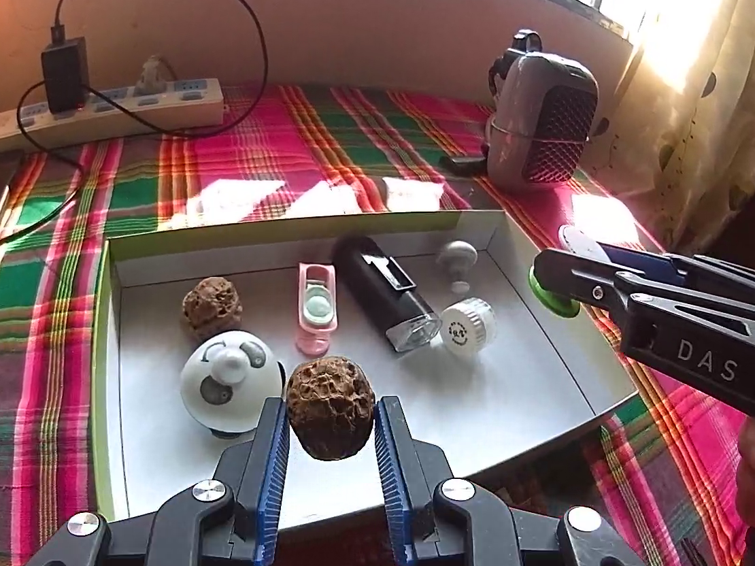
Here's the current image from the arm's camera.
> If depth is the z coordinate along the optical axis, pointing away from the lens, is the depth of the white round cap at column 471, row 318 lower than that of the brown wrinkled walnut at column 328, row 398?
No
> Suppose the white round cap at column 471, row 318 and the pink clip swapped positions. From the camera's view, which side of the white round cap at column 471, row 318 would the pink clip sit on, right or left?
Right
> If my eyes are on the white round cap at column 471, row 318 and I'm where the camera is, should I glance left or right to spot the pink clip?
Left
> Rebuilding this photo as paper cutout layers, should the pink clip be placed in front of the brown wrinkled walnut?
No
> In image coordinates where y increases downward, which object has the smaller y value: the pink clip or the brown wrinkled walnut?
The pink clip
